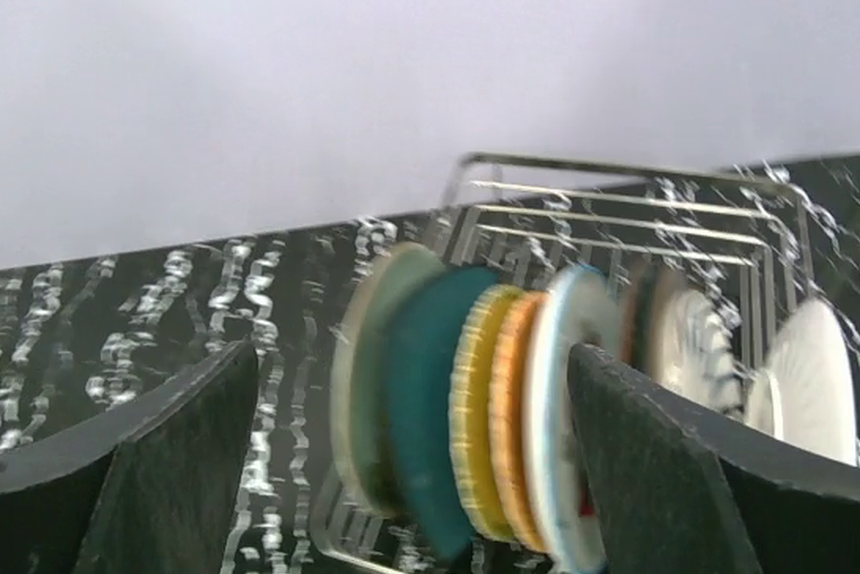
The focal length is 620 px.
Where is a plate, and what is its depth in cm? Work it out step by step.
Pixel: (363, 458)
Endpoints: (354, 499), (402, 243)
Size in the image = sqrt((402 - 354)^2 + (499 - 243)^2) = 260 px
Real size ≈ 17.2 cm
Distance from the camera = focal length * real size / size in the image = 620 * 17.2 / 260 = 41.0 cm
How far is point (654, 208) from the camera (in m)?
0.692
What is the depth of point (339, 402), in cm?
36.5
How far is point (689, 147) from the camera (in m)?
0.695
